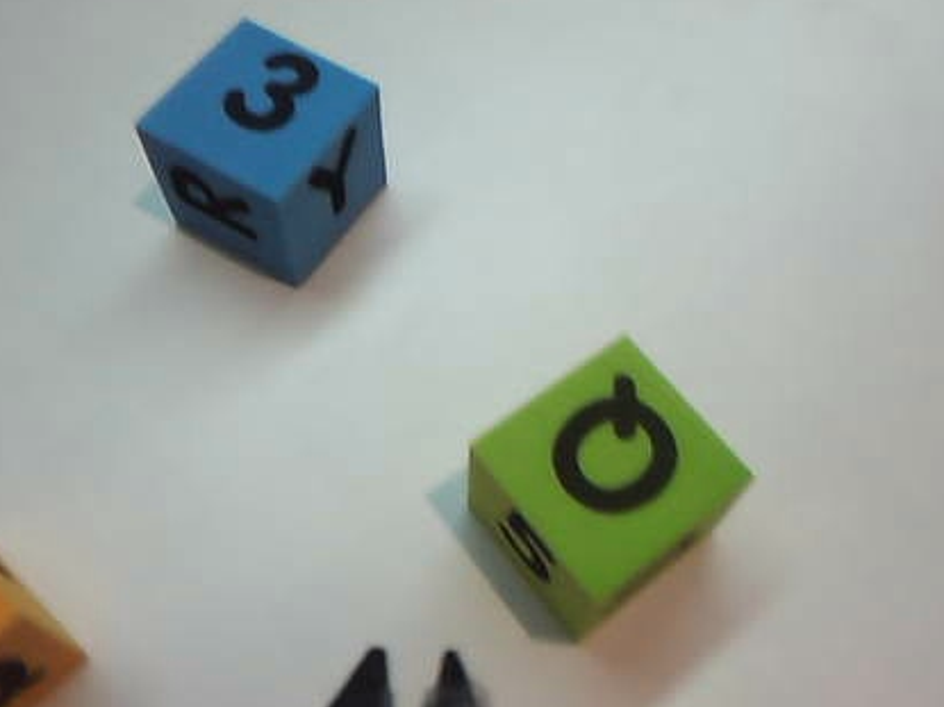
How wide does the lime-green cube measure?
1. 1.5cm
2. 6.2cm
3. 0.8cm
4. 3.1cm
2.

